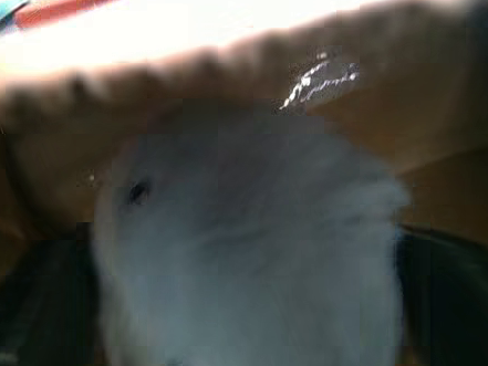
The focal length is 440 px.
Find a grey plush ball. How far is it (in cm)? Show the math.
Pixel: (252, 265)
Opposite edges: (98, 273), (399, 288)
Span in pixels = √((399 − 98)² + (288 − 273)²) = 301 px
Real span ≈ 5.9 cm
Distance = focal length × real span ÷ span in pixels = 440 × 5.9 ÷ 301 = 8.6 cm
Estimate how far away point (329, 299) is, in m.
0.083
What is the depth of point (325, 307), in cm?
8.3
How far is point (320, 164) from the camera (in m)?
0.087
